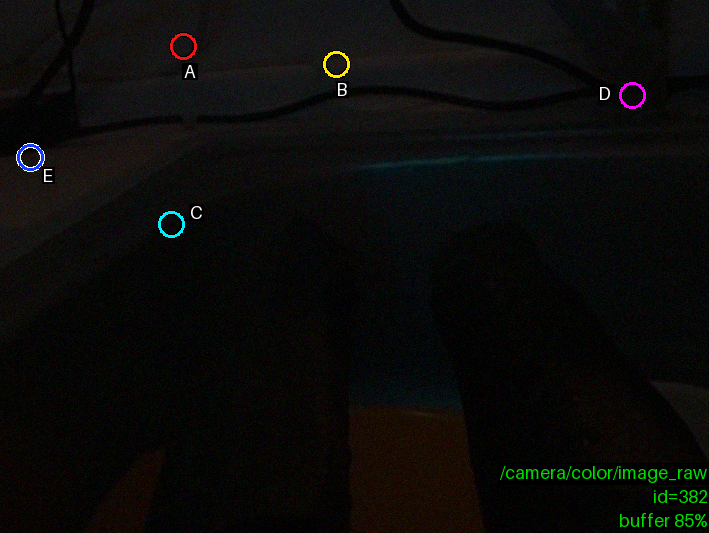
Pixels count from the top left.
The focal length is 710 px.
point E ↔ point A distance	136 millimeters
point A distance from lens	512 millimeters
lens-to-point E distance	499 millimeters
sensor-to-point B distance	485 millimeters
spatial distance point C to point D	258 millimeters
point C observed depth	365 millimeters
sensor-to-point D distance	383 millimeters
